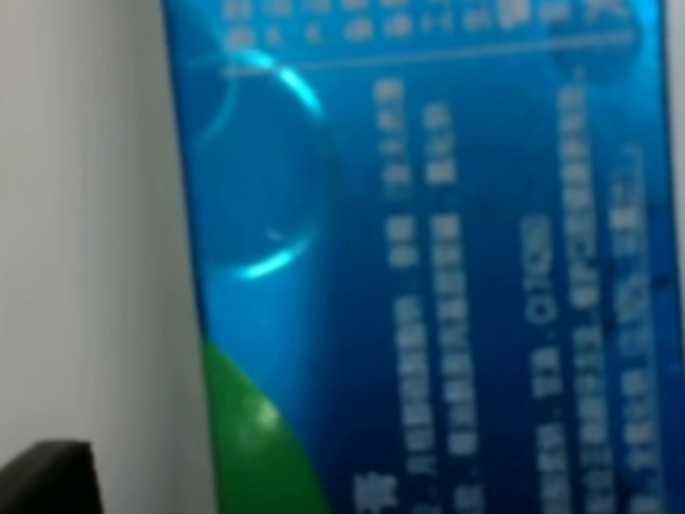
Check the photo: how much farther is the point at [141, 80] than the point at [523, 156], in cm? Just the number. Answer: 5.7
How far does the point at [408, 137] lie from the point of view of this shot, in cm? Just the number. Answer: 8.4
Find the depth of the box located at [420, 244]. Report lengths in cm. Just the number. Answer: 8.5
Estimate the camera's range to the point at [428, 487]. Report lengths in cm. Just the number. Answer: 8.7
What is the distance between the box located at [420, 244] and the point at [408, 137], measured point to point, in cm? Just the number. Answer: 0.9
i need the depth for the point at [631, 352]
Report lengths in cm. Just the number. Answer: 8.5
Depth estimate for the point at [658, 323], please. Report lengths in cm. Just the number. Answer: 8.5
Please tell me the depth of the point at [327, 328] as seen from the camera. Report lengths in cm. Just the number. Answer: 8.6
